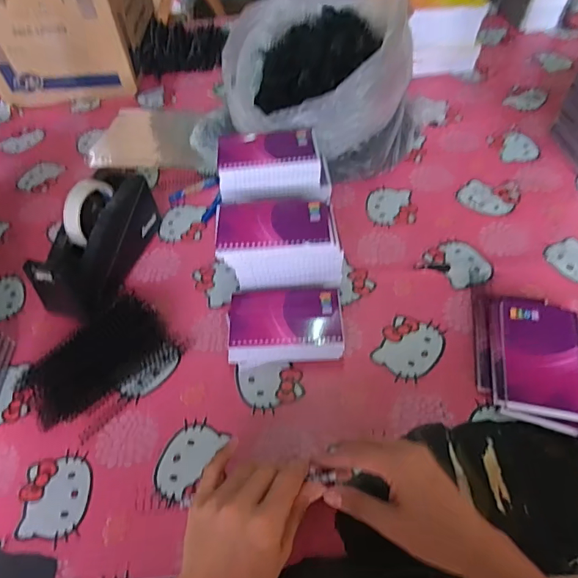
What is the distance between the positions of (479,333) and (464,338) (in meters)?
0.020

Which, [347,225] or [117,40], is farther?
[117,40]

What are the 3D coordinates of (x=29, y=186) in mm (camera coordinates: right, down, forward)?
(-459, -180, 782)

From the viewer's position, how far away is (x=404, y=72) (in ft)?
2.346

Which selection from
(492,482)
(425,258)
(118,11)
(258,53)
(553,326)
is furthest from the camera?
(118,11)

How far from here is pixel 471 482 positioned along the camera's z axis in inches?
16.93

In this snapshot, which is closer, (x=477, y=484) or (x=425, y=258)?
(x=477, y=484)

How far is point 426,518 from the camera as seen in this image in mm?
323

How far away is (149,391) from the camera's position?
0.510m

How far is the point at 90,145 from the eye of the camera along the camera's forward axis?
2.798 feet

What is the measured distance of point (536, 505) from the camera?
414 mm

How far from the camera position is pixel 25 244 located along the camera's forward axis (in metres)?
0.687

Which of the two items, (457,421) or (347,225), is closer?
(457,421)

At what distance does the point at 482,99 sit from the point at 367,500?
0.800 metres

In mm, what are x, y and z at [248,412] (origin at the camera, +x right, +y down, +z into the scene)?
(-45, 138, 488)

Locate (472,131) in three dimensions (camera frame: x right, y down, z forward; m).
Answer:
(0.324, -0.278, 0.797)

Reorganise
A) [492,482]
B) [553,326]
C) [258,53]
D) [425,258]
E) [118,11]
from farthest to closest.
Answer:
[118,11], [258,53], [425,258], [553,326], [492,482]

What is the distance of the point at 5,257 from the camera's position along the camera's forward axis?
2.195ft

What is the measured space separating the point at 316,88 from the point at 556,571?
63.4cm

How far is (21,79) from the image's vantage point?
3.044 ft

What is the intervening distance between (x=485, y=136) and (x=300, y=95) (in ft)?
1.125

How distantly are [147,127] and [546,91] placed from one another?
0.787 m

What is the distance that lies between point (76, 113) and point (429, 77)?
72.8cm
